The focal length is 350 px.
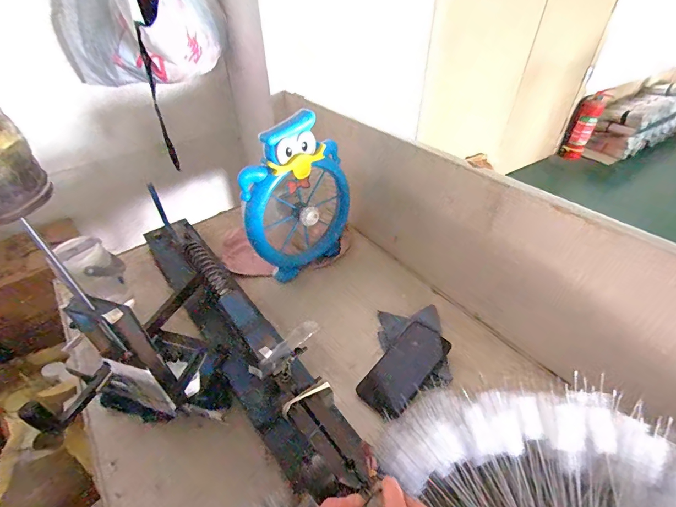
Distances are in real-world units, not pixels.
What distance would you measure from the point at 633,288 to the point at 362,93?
1.132 meters

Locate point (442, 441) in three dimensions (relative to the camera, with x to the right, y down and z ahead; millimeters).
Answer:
(117, 210, 391)

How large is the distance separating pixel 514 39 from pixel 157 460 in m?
2.194

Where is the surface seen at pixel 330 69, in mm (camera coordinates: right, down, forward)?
(-24, -586, 1116)

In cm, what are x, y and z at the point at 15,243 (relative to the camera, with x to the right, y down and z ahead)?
(-84.5, -2.5, 91.7)

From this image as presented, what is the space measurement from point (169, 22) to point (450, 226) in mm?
664

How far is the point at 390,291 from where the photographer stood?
76.3 centimetres

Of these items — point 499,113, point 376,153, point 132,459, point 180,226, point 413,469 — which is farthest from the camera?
point 499,113

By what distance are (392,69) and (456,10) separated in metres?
0.440

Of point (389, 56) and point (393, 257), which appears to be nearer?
point (393, 257)

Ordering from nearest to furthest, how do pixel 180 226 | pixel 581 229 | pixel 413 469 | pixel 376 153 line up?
pixel 413 469
pixel 581 229
pixel 376 153
pixel 180 226

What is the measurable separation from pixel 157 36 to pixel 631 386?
97.3cm

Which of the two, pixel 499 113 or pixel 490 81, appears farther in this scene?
pixel 499 113

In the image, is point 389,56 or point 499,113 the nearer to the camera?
point 389,56

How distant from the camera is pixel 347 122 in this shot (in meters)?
0.703

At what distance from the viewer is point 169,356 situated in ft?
1.625

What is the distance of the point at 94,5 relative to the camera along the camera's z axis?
703 mm

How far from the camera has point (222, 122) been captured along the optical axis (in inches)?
47.41

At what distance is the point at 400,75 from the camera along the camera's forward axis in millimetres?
1418

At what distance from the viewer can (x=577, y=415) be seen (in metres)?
0.348

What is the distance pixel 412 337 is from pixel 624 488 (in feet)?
1.005

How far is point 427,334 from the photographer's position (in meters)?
0.586

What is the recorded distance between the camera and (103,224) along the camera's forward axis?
129.0 cm
